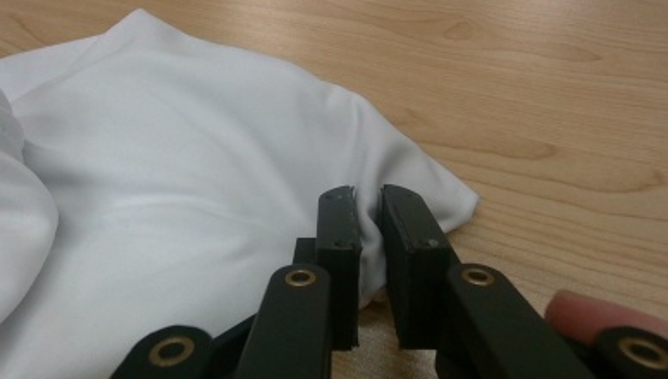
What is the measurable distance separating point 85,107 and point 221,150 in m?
0.061

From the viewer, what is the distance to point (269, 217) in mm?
101

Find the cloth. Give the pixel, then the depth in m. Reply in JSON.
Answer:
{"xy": [160, 188], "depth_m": 0.109}

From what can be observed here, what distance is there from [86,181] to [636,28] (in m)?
0.223

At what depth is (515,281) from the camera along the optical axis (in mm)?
107

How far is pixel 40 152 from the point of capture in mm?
120

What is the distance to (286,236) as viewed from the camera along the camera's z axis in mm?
97

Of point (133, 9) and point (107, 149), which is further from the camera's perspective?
point (133, 9)

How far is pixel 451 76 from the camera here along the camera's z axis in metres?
0.155

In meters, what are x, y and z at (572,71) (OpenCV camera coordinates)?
(0.097, -0.048, 0.152)

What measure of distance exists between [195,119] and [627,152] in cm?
14.9

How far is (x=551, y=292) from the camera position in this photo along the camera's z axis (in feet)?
0.342

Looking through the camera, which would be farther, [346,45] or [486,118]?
[346,45]

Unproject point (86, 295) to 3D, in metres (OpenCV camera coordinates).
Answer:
(-0.059, 0.026, 0.089)

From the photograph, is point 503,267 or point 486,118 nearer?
point 503,267

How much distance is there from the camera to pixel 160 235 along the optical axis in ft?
0.322

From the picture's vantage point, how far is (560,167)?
12.7 cm
